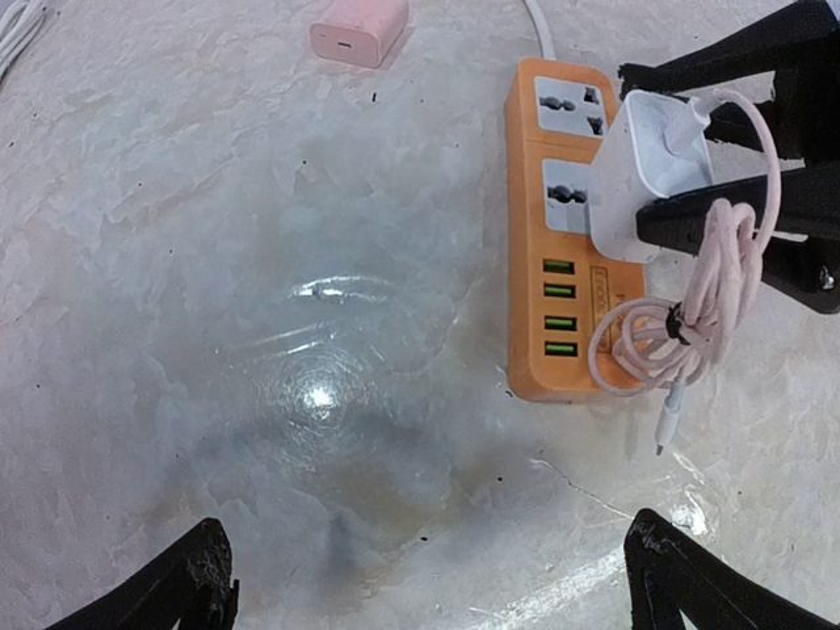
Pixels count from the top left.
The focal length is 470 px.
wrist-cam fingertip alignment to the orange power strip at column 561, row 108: right 6.3 cm and up 8.8 cm
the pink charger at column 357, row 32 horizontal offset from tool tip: left 3.3 cm
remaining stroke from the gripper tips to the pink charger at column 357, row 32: 18.8 cm
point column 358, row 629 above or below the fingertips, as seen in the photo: below
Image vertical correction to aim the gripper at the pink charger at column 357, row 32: up
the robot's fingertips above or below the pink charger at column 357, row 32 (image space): below
